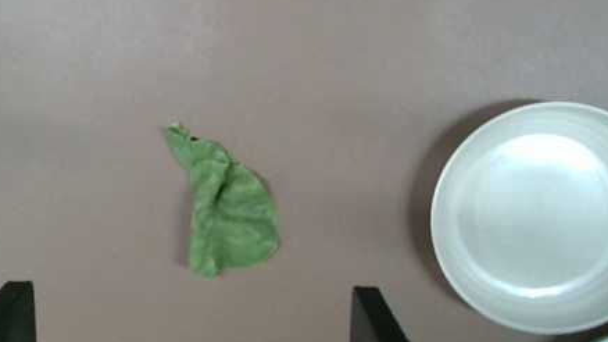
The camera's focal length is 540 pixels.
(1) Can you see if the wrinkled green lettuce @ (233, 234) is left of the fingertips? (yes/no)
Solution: no
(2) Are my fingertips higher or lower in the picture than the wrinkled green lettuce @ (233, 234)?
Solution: lower
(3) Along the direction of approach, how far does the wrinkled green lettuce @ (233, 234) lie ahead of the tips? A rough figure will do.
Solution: 32 centimeters
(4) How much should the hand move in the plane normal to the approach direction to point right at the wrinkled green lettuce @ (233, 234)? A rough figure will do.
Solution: right: 2 centimeters; down: 8 centimeters
